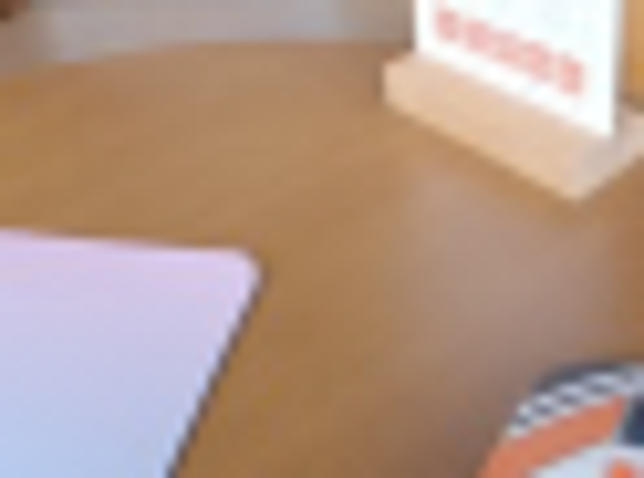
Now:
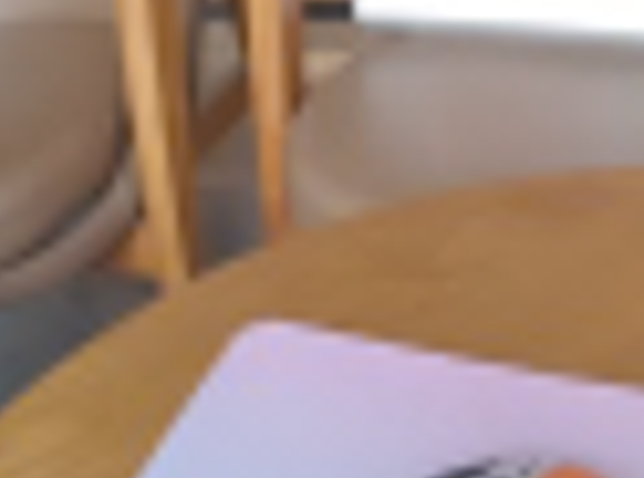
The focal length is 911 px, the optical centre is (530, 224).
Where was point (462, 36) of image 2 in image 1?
out of view
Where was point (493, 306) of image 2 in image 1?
out of view
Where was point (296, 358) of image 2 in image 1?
out of view
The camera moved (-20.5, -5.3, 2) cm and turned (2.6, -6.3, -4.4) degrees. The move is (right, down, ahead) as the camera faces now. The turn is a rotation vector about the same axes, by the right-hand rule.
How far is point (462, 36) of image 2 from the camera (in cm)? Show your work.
Same point in image 1: out of view, so can't triangulate
Depth ~ 78.7 cm
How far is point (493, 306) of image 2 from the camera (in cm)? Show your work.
Same point in image 1: out of view, so can't triangulate
Depth ~ 33.9 cm
